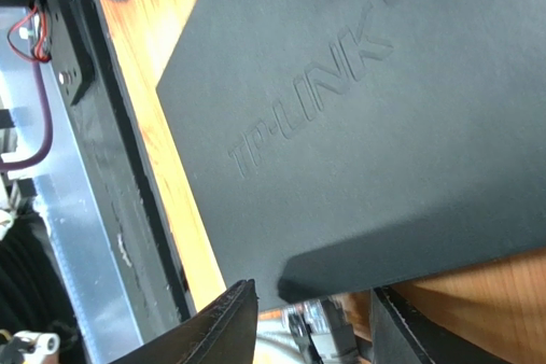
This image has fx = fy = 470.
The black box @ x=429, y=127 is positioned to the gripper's right.
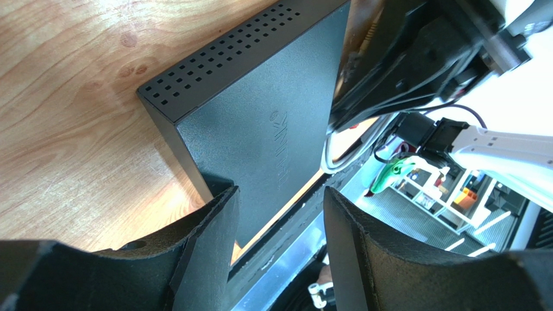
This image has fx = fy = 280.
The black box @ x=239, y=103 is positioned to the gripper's left.
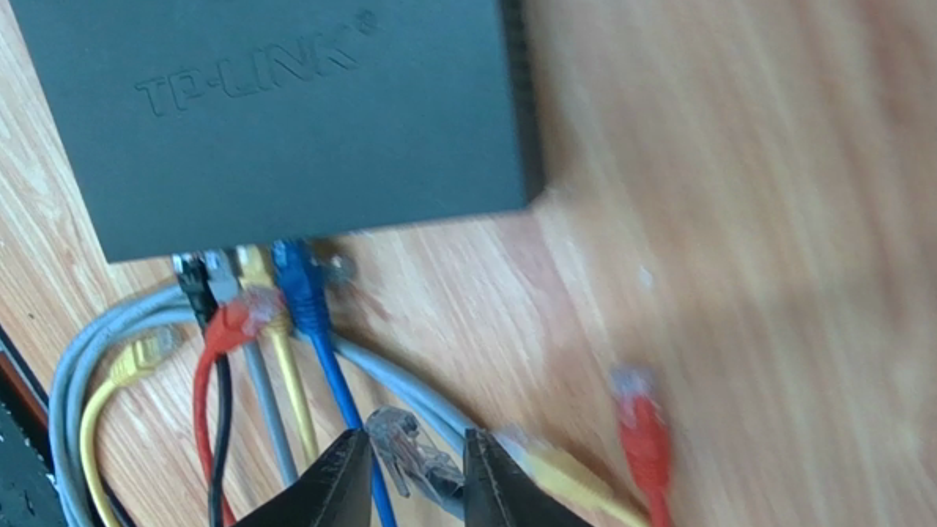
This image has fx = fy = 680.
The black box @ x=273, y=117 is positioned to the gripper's left.
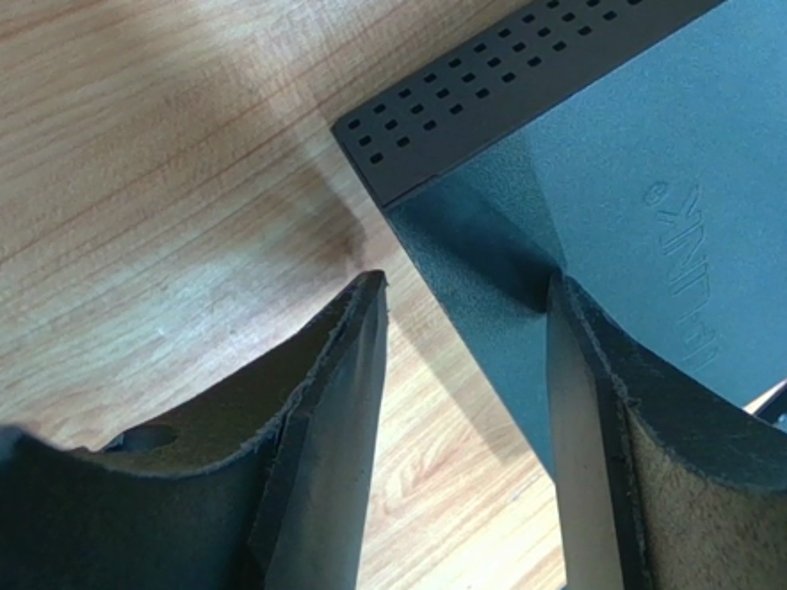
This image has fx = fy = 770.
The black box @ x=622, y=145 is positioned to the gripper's right.
